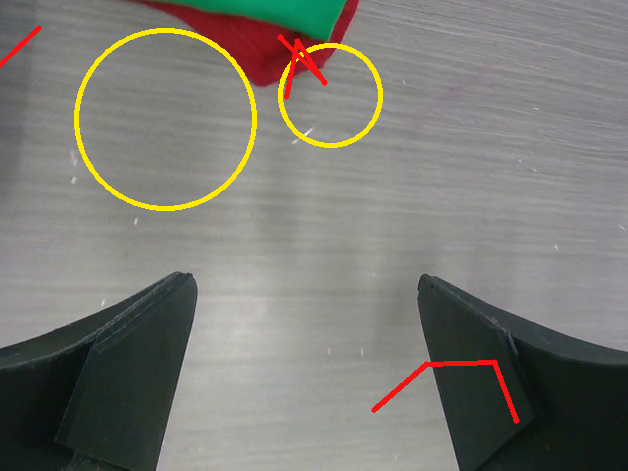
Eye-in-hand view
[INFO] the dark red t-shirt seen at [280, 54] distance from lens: 0.315 m
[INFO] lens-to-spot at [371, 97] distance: 0.357 m
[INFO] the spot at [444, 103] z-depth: 0.375 m
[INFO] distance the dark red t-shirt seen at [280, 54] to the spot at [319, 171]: 0.102 m
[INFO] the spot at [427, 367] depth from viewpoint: 0.399 m
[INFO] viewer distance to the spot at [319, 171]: 0.351 m
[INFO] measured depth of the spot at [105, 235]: 0.313 m
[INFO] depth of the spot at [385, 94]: 0.360 m
